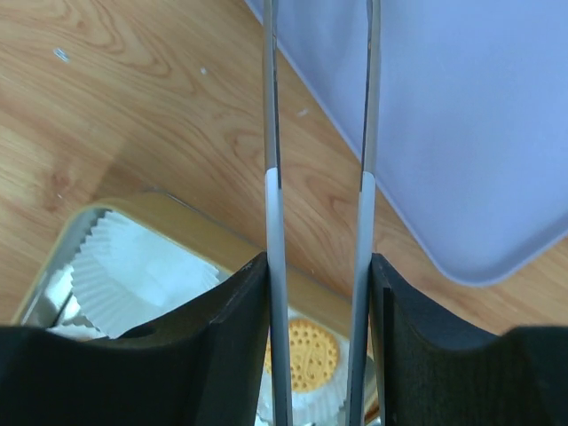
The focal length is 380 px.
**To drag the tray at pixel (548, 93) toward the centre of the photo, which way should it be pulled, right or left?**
left

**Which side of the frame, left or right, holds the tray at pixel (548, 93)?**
right

